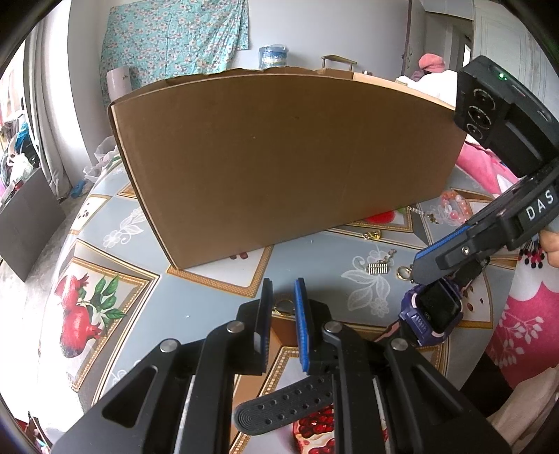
What distance separates the surface at column 311, row 330 from the camera? Answer in a sentence.
Seen from the camera, the surface at column 311, row 330 lies at a depth of 7.6 cm.

What's the distance between the surface at column 423, row 326 and the surface at column 311, row 330? Answer in a sentence.
The straight-line distance between the surface at column 423, row 326 and the surface at column 311, row 330 is 7.3 cm.

Find the depth of the surface at column 342, row 89. Answer in a sentence.
The surface at column 342, row 89 lies at roughly 8.4 cm from the camera.

What is the depth value of the surface at column 436, row 157? Answer in a sentence.
In camera coordinates, the surface at column 436, row 157 has a depth of 15.0 cm.

Out of the surface at column 423, row 326 and the surface at column 137, row 138, which one is the farther away? Answer in a sentence.
In terms of distance to the camera, between the surface at column 423, row 326 and the surface at column 137, row 138 the larger belongs to the surface at column 423, row 326.

Depth of the surface at column 139, row 252 from the viewer? Answer in a sentence.
The distance between the lens and the surface at column 139, row 252 is 14.8 cm.

Depth of the surface at column 428, row 196 from the viewer? Answer in a sentence.
The distance between the lens and the surface at column 428, row 196 is 19.5 cm.

Measure how far the surface at column 428, row 196 and the surface at column 436, row 157 are from each other. Answer in a sentence.
Taking depth into account, the surface at column 428, row 196 and the surface at column 436, row 157 are 5.7 cm apart.

